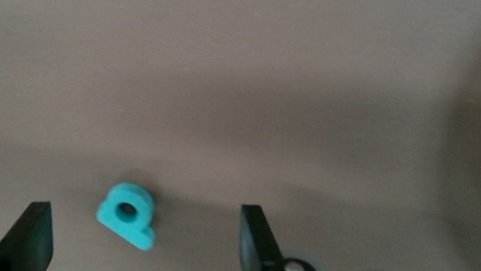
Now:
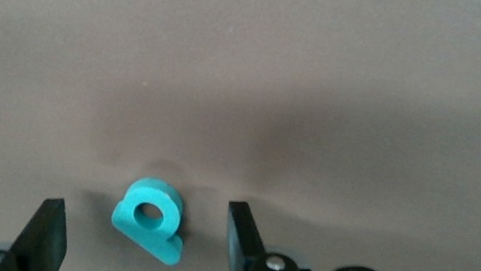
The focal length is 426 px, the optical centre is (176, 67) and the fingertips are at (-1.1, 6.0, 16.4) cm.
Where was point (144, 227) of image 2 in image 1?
[123, 221]
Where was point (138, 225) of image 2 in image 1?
[118, 219]
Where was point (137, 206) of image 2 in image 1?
[118, 205]
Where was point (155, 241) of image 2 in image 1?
[132, 232]
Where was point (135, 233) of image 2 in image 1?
[115, 225]
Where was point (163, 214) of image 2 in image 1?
[139, 212]
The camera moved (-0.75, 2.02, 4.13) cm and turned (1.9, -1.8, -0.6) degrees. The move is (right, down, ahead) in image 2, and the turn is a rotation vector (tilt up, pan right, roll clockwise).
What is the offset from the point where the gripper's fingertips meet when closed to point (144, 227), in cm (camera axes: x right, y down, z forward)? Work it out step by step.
Match in image 1: (123, 221)
Lens distortion: small, but the parallax is too slight for a reliable depth
Depth by eye ≈ 16.4 cm
Right of the camera = (x - centre x) · depth / focal length = (144 - 176) · 16.4 / 426 = -1.2 cm
Down from the camera = (y - centre y) · depth / focal length = (227 - 67) · 16.4 / 426 = 6.2 cm
From the fingertips = (right, down, depth) - fingertips = (-1.2, 6.2, 16.4) - (-1.1, 6.0, 16.4) = (-0.1, 0.2, 0.0) cm
Is that point where the fingertips would close? yes
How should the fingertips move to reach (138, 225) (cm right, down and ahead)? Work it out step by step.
Match in image 1: (118, 219)
Lens distortion: small
Corrected for the turn = (118, 219) rotated by (-1.9, 1.8, 0.6) degrees = (129, 234)
Parallax in x = 129 - 138 = -9 px, too small to triangulate
Depth by eye ≈ 16.3 cm
Right of the camera = (x - centre x) · depth / focal length = (138 - 176) · 16.3 / 426 = -1.5 cm
Down from the camera = (y - centre y) · depth / focal length = (225 - 67) · 16.3 / 426 = 6.0 cm
From the fingertips = (right, down, depth) - fingertips = (-1.5, 6.0, 16.3) - (-1.1, 6.0, 16.4) = (-0.4, 0.0, -0.1) cm
Is that point where the fingertips would close? yes
